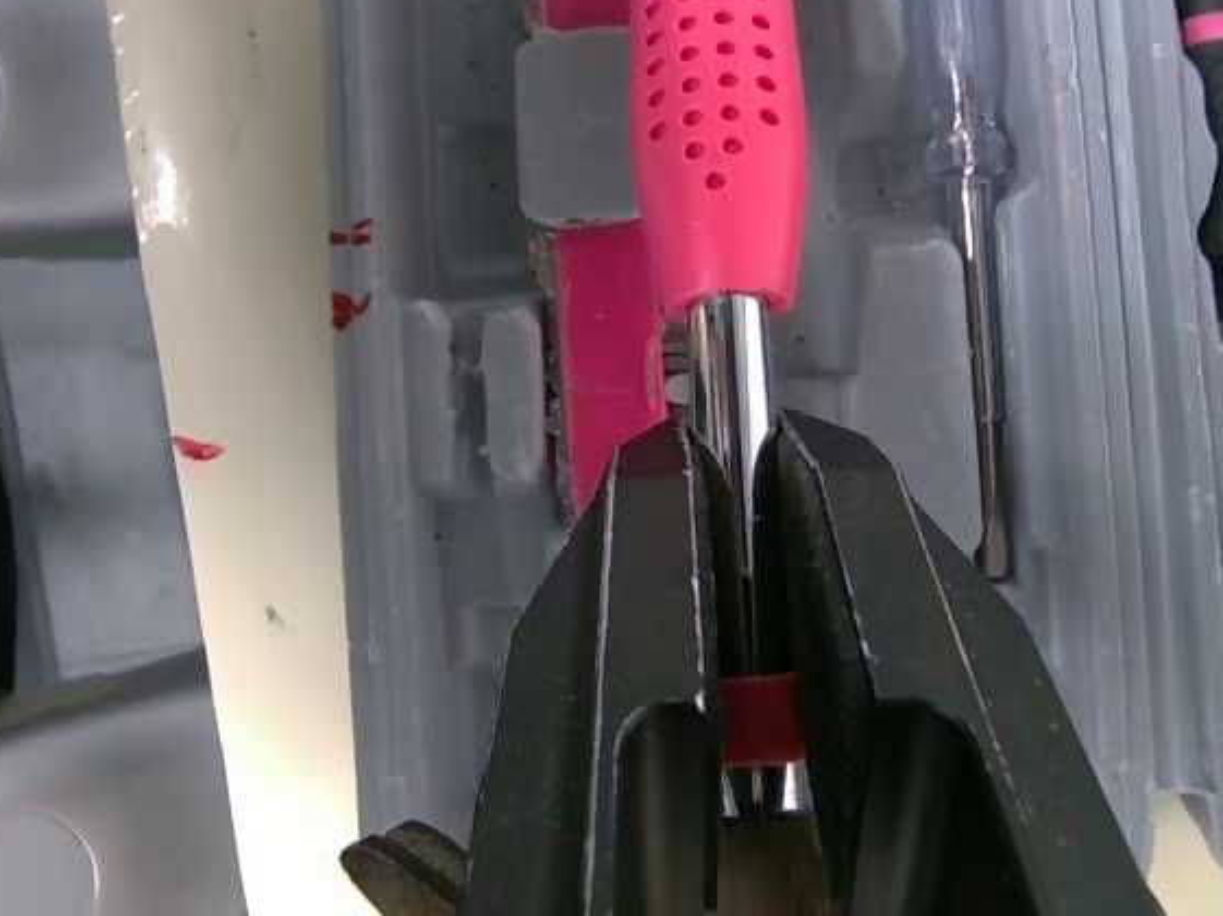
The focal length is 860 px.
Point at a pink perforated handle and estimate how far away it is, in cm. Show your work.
Pixel: (718, 70)
Opposite edges: (633, 93), (801, 93)
Apparent span = 801 - 633 = 168 px
Actual span ≈ 2.0 cm
Depth = focal length * actual span / apparent span = 860 * 2.0 / 168 = 10.2 cm
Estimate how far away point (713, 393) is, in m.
0.088
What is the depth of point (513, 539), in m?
0.131
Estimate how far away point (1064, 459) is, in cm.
11.7
